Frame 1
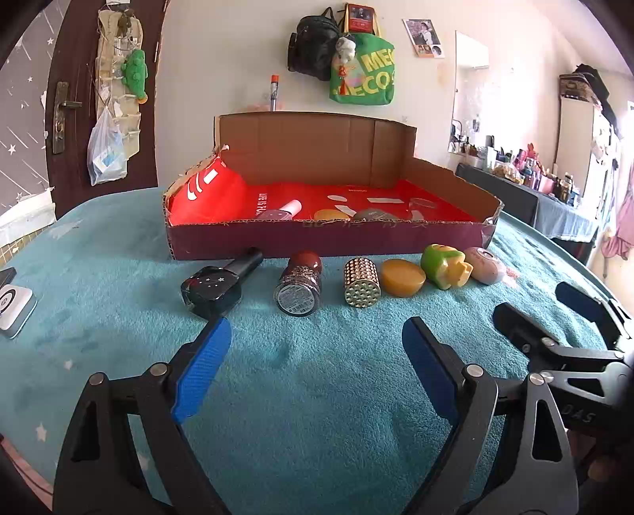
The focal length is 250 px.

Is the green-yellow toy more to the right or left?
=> right
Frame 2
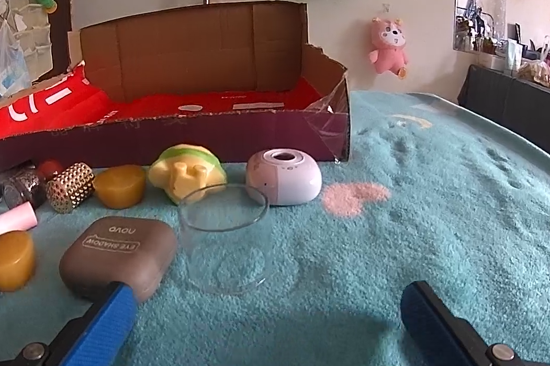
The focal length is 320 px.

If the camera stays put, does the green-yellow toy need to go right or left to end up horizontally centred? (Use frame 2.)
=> right
